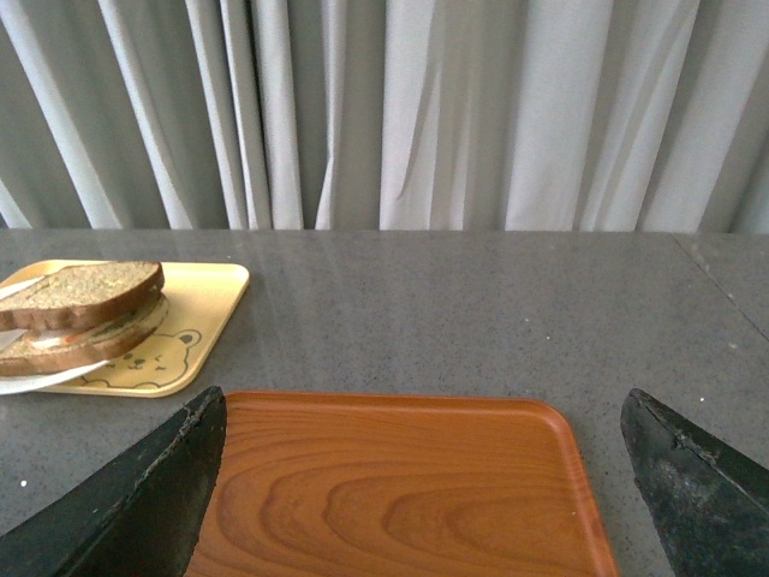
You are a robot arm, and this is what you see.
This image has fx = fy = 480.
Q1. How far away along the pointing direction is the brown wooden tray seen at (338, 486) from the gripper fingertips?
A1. 0.156 metres ahead.

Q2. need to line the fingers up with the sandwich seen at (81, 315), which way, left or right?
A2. The answer is left.

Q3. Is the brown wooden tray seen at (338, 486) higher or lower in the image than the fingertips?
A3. In the image, the brown wooden tray seen at (338, 486) appears lower than the fingertips.

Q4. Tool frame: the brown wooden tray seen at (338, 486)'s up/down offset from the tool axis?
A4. Roughly 0.227 metres down.

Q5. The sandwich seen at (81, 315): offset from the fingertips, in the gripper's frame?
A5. It's 0.277 metres left, 0.157 metres down and 0.277 metres forward.

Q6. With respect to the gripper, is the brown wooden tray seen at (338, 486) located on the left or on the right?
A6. Pretty sure it's left.

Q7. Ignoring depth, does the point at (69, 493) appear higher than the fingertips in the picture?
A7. No.

